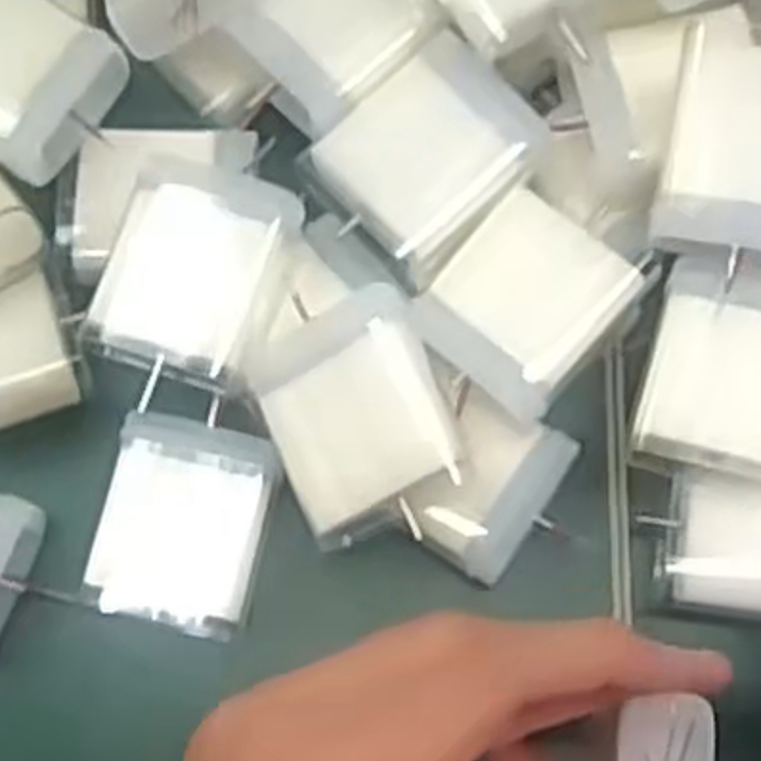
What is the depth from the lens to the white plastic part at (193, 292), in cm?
31.8
